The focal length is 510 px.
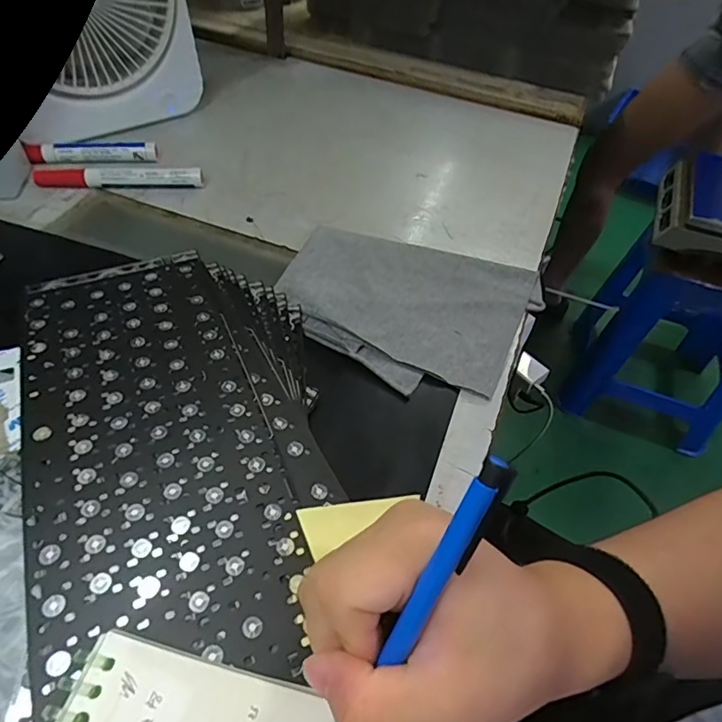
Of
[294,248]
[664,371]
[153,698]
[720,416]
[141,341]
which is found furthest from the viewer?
[664,371]

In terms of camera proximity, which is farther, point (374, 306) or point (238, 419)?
point (374, 306)

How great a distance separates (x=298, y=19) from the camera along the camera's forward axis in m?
0.77

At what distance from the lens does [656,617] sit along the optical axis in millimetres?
222

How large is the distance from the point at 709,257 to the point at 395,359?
1000 mm

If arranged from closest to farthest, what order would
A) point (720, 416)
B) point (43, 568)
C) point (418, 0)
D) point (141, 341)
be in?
point (43, 568) → point (141, 341) → point (418, 0) → point (720, 416)

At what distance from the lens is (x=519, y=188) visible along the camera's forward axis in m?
0.51

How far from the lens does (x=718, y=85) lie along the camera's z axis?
112.8 centimetres

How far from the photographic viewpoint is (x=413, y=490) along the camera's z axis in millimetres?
277

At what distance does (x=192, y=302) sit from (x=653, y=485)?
4.580 feet

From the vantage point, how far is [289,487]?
0.890 ft

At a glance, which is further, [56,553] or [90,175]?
[90,175]

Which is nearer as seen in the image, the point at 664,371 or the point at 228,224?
the point at 228,224

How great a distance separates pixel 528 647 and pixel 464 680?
1.14 inches

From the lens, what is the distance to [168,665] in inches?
8.03

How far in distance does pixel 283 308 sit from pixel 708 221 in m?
1.01

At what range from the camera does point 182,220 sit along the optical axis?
433mm

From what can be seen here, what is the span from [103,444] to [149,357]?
6.6 cm

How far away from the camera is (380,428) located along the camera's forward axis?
30.8 centimetres

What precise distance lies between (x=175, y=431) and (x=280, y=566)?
96mm

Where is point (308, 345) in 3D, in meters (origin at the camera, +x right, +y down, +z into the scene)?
(-0.036, -0.010, 0.343)

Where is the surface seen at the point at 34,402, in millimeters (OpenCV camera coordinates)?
(-187, 24, 291)

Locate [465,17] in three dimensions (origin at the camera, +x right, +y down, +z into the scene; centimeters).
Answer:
(12.9, -42.7, 63.1)
